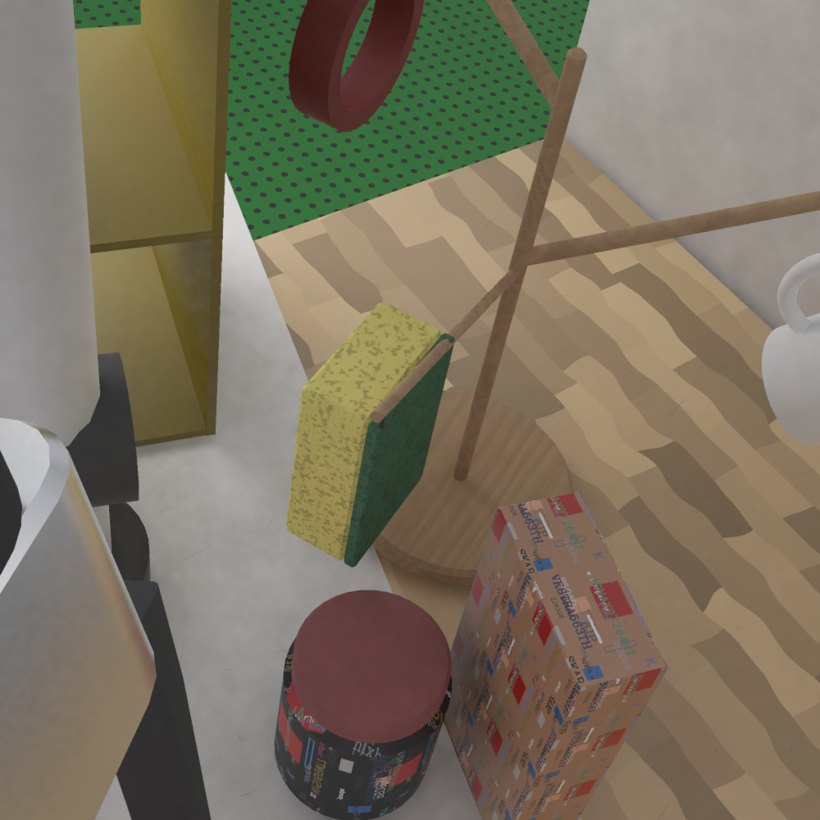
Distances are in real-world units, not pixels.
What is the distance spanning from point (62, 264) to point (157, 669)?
9.19 inches

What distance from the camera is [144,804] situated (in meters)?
0.330

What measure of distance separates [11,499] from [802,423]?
1.787 feet

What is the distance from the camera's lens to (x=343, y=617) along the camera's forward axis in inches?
23.40

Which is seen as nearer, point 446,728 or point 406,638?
point 406,638

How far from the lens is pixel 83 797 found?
236mm

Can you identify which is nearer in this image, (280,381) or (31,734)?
(31,734)

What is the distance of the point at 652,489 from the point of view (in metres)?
0.799

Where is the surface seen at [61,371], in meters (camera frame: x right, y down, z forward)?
(-0.145, -0.016, 0.532)

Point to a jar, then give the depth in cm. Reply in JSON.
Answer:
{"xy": [362, 704], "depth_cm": 56.7}

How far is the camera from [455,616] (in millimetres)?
720

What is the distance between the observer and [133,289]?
0.838 m

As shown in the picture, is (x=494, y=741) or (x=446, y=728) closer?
(x=494, y=741)

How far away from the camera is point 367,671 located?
0.578m

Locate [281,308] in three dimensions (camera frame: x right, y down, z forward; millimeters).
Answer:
(-86, -68, 856)

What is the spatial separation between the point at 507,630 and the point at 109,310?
0.386 metres

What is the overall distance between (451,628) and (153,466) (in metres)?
0.201

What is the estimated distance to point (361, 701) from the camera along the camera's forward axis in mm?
568
